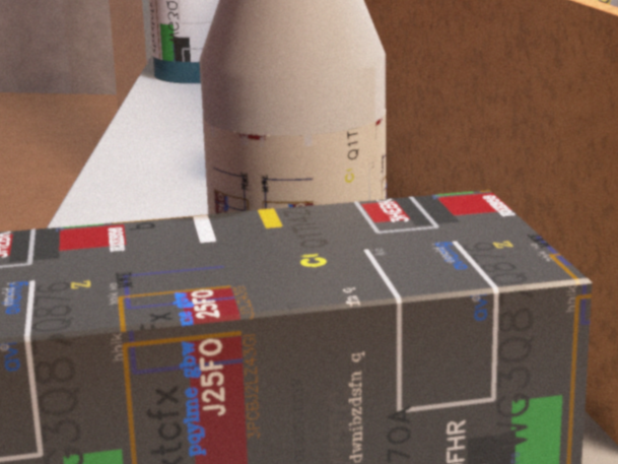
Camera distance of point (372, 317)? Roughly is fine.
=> around 23 cm
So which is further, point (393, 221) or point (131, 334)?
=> point (393, 221)
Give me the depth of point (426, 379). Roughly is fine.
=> around 24 cm
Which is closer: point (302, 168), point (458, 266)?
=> point (458, 266)
